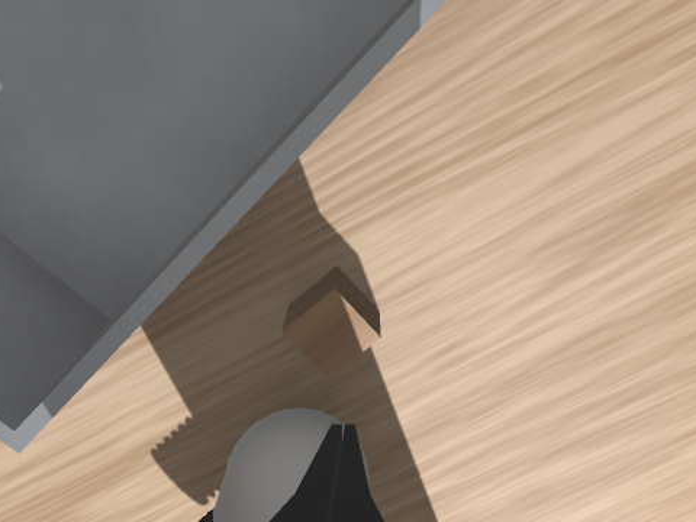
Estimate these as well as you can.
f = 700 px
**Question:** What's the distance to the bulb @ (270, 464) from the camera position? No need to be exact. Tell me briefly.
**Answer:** Roughly 0.24 m from the viewpoint.

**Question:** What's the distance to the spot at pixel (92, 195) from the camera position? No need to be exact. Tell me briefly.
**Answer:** Roughly 0.26 m from the viewpoint.

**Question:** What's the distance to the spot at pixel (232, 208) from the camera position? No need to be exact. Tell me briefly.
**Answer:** Roughly 0.18 m from the viewpoint.

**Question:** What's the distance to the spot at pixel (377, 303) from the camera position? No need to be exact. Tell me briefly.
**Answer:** Roughly 0.27 m from the viewpoint.

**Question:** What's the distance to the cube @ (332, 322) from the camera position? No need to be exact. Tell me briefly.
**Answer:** Roughly 0.25 m from the viewpoint.

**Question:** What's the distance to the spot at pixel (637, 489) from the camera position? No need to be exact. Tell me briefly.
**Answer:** Roughly 0.29 m from the viewpoint.

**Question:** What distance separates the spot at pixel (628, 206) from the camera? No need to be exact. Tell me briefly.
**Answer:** 0.26 m from the camera.

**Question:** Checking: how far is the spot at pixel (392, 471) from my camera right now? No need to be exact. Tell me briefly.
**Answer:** About 0.29 m.

